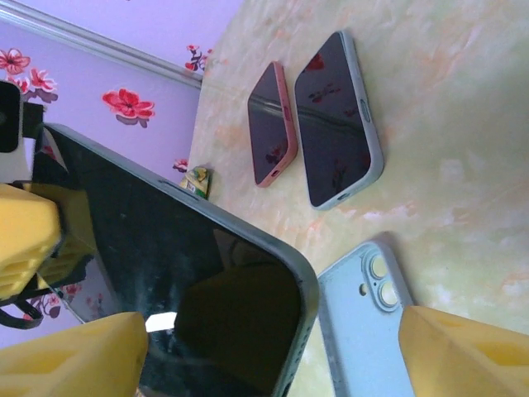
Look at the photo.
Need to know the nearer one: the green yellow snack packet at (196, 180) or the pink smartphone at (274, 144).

pink smartphone

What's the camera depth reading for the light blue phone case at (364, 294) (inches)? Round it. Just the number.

8

